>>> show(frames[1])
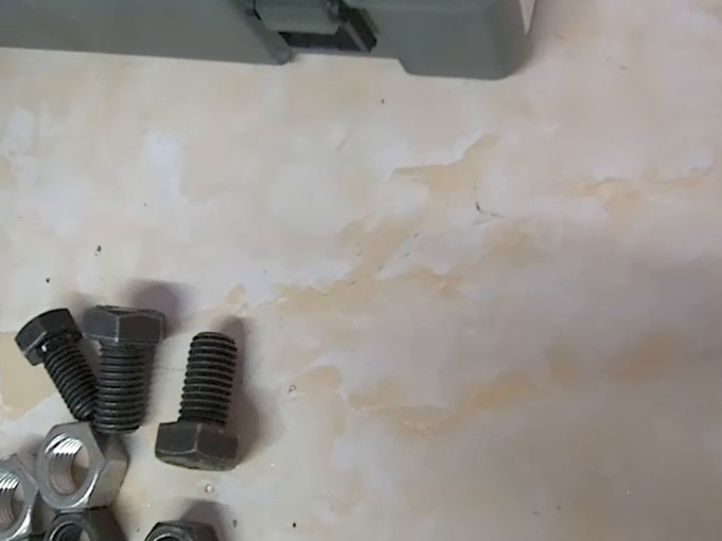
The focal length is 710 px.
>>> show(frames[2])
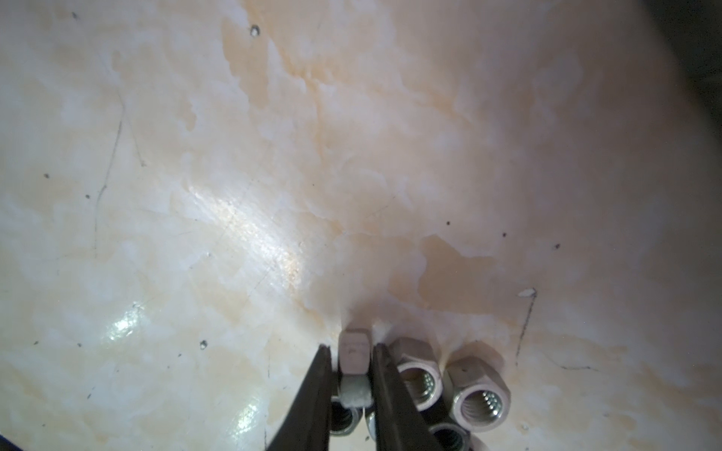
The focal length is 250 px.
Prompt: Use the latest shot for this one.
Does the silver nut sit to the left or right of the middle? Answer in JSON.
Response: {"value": "right"}

